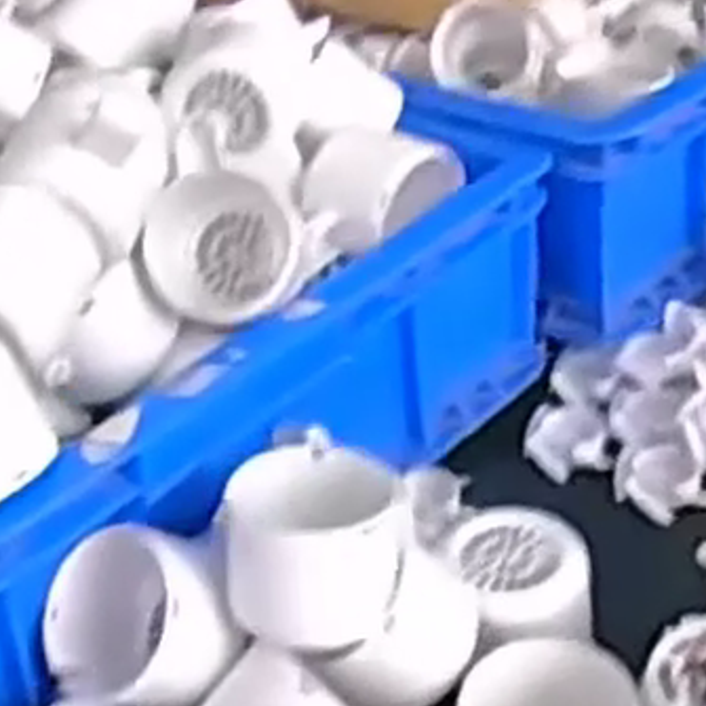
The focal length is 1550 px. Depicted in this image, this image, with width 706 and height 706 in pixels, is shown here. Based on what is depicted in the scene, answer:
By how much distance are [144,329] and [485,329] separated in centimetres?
18.9

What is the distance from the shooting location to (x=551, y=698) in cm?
54.4

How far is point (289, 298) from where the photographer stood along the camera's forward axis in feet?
1.98

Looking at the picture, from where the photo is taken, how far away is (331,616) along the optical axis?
526 millimetres

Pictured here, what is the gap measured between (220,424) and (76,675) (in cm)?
10.1

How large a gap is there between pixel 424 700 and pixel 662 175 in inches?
11.94

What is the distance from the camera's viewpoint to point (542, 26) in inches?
33.26

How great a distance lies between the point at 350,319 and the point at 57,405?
0.12m

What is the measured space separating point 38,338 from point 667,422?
0.970ft

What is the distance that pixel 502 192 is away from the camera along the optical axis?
2.241ft

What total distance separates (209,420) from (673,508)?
8.81 inches

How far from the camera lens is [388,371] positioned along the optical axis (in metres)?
0.67

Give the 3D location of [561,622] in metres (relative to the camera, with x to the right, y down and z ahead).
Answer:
(0.076, 0.098, 0.590)

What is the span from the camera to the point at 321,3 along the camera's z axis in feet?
2.84

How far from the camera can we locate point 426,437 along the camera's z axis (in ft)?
2.30

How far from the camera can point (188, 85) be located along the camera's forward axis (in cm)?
64.6

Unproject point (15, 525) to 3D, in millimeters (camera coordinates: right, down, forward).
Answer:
(-113, 58, 520)

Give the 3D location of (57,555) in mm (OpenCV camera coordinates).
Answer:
(-102, 69, 539)
